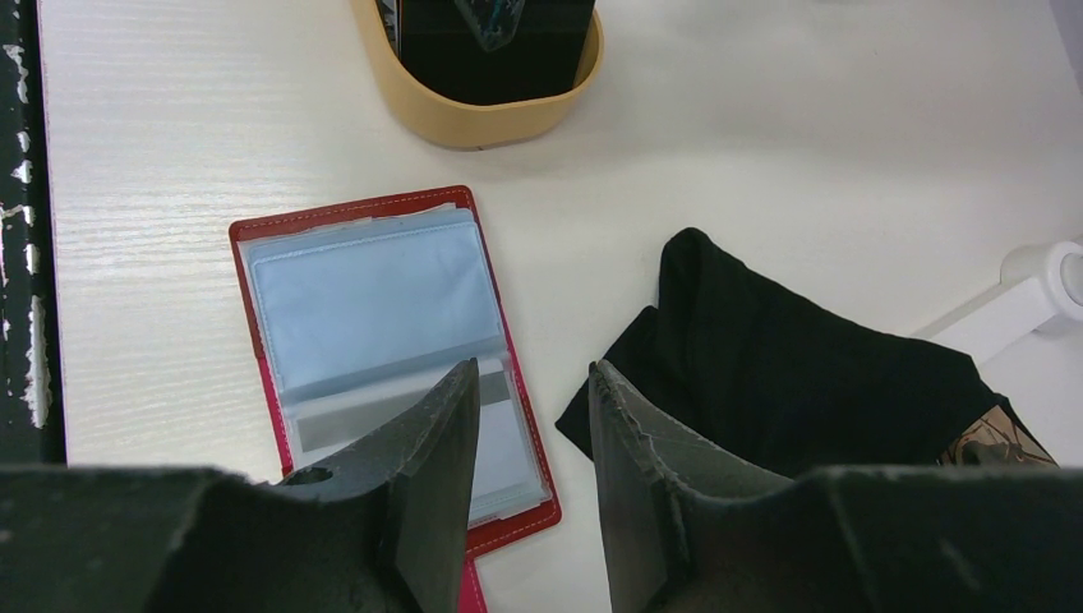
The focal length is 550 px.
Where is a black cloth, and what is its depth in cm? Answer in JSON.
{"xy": [810, 392], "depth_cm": 26.3}
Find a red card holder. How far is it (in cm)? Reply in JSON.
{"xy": [498, 533], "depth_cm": 22.9}
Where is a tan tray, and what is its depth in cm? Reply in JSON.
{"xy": [456, 124], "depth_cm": 23.9}
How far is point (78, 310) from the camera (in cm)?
20.4
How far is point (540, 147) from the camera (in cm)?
28.1
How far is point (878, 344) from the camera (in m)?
0.287
